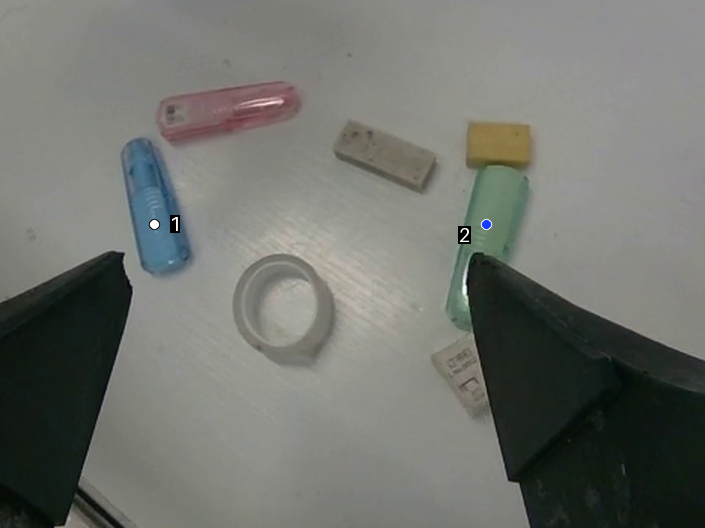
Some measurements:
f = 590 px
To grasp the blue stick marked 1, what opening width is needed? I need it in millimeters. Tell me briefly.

About 27 mm, judging by the image.

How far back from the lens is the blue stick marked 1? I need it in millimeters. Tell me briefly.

Looks like 332 mm.

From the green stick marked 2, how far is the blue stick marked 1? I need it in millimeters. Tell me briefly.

Approximately 181 mm.

